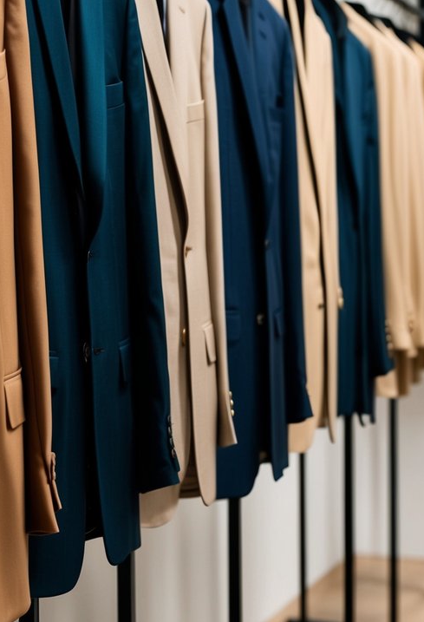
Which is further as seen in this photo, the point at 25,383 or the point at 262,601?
the point at 262,601

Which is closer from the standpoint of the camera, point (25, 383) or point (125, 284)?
point (25, 383)

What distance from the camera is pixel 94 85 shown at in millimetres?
1606

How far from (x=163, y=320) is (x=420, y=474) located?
3.63m

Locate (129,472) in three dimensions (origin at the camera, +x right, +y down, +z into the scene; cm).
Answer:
(-12, 23, 175)

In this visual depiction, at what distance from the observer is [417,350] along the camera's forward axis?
3.54 m

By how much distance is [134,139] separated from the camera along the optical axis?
175 cm

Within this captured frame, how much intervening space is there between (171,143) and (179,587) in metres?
1.75

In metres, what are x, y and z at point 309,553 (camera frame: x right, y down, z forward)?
(0.34, 0.85, 4.39)

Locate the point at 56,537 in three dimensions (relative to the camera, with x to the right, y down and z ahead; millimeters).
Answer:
(-200, 291, 1597)

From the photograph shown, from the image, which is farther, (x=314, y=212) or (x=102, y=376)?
(x=314, y=212)

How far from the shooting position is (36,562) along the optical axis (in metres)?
1.57

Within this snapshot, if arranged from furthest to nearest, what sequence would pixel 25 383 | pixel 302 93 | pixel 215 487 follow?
pixel 302 93 → pixel 215 487 → pixel 25 383

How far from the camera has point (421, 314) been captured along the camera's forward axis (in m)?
3.43

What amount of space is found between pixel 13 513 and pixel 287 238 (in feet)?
3.90

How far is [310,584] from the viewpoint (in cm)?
444

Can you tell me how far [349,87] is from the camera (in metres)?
2.93

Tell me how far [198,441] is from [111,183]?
0.52 metres

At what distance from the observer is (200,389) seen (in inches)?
80.1

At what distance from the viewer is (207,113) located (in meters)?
2.11

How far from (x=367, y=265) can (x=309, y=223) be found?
46 centimetres

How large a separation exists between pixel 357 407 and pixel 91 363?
4.79 feet

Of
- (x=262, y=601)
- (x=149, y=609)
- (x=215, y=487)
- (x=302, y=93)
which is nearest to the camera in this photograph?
(x=215, y=487)
